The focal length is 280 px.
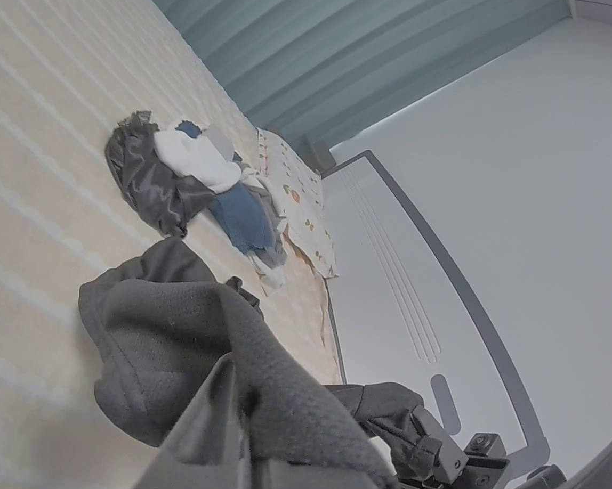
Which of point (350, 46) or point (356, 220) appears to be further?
point (350, 46)

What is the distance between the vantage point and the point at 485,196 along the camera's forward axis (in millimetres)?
949

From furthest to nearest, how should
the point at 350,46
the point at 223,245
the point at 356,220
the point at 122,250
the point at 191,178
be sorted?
1. the point at 350,46
2. the point at 356,220
3. the point at 223,245
4. the point at 191,178
5. the point at 122,250

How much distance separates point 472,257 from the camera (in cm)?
83.7

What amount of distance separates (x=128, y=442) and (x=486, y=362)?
75.8 centimetres

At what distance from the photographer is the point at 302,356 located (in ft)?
2.214

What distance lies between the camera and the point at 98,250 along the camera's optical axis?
273 mm

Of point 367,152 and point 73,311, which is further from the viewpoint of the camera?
point 367,152

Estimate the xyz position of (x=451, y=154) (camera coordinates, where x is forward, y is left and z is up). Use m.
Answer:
(1.178, -0.675, 0.389)

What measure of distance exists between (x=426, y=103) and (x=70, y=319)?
192.5 cm

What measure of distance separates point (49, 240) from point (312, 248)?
837 millimetres

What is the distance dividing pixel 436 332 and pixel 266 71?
1513 millimetres

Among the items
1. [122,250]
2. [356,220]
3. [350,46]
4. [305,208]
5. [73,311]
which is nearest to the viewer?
[73,311]

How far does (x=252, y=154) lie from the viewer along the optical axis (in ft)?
3.310

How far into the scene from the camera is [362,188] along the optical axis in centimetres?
130.9

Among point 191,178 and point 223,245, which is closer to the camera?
point 191,178

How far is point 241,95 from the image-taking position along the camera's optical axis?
1467mm

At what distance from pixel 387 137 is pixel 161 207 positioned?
58.01 inches

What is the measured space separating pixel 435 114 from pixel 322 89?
67.8cm

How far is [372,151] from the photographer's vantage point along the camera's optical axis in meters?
1.512

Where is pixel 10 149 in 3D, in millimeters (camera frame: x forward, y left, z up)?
(185, 322, 99)

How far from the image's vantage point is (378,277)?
0.957 m

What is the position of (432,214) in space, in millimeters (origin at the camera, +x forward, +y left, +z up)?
(1026, -481, 106)
